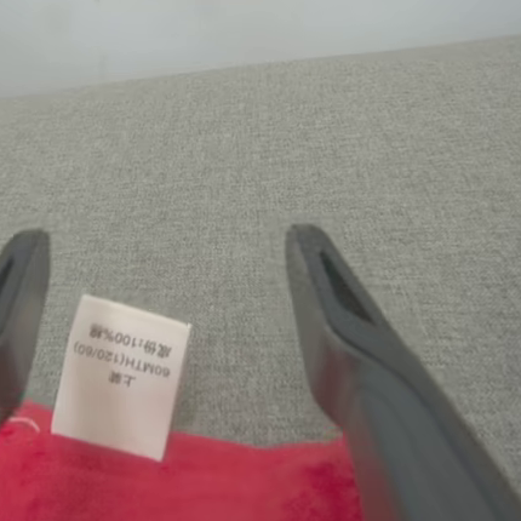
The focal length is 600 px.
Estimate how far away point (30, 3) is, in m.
0.41
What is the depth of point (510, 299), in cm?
14.9
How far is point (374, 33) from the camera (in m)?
0.40
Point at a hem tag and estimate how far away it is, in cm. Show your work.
Pixel: (121, 379)
Opposite edges: (104, 445), (137, 308)
Span in the image = sqrt((137 - 104)^2 + (445 - 308)^2) = 141 px
Physical span: about 3.1 cm
Depth = focal length * physical span / span in the image = 600 * 3.1 / 141 = 13.2 cm
